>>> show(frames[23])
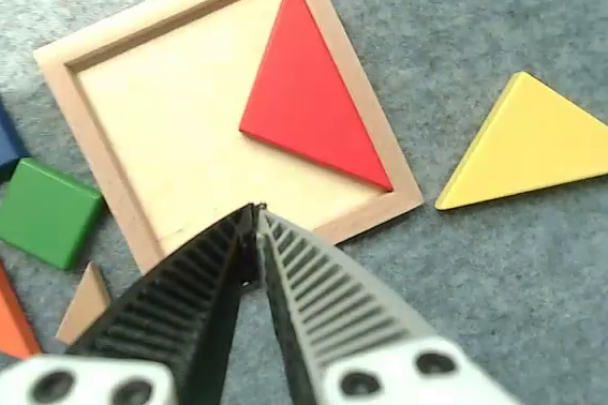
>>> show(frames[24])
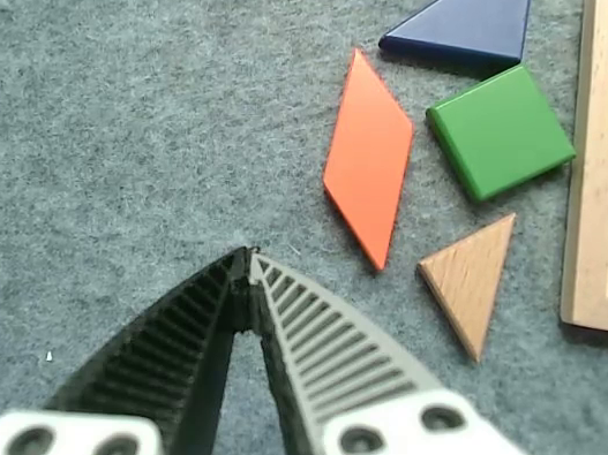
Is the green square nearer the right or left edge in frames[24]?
Right

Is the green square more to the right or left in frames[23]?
Left

